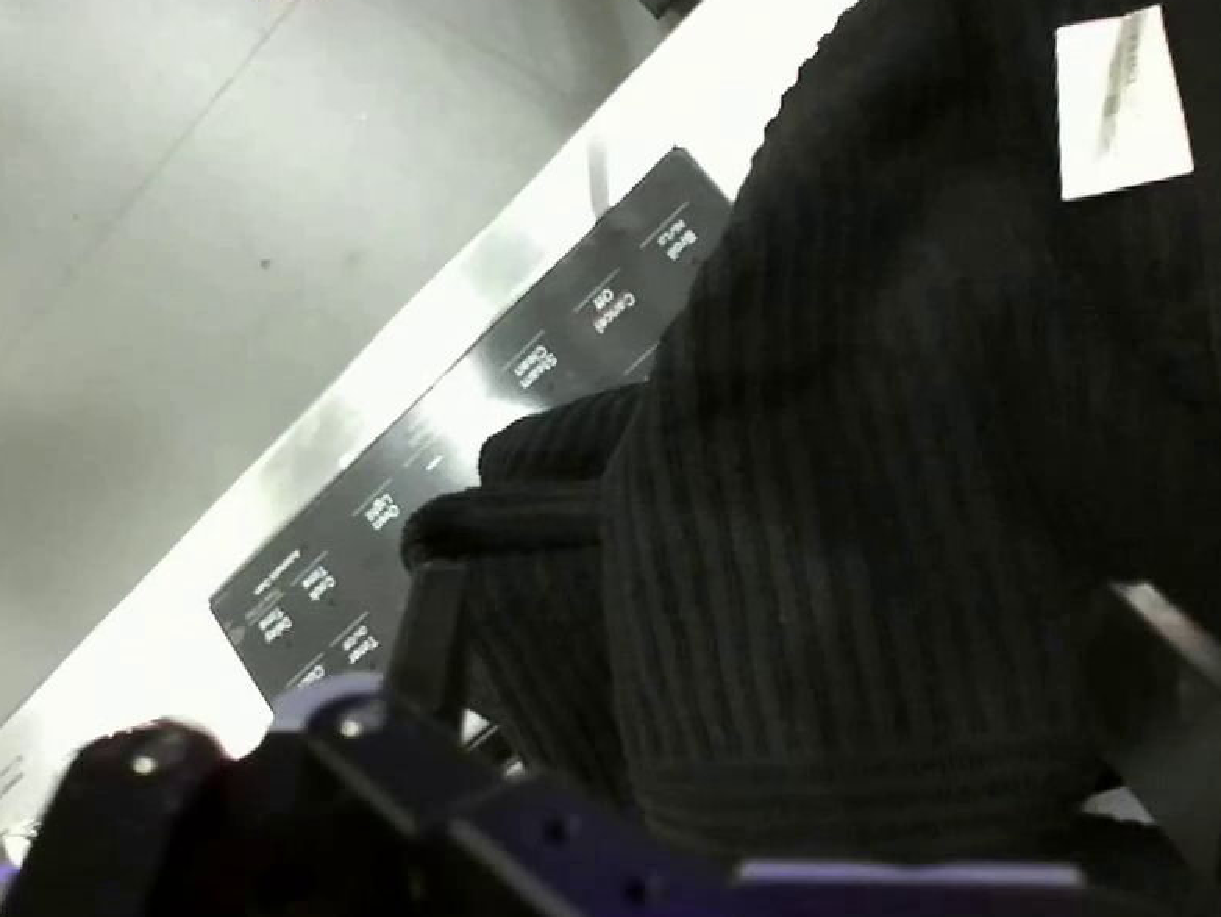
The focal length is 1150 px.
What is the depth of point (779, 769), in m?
0.245
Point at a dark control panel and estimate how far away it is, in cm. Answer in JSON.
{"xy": [570, 321], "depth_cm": 37.8}
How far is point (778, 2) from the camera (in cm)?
34.7
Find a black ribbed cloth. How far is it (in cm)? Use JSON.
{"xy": [898, 485], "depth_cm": 24.8}
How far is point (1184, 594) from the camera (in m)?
0.252
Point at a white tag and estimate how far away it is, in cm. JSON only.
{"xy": [1123, 103], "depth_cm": 26.7}
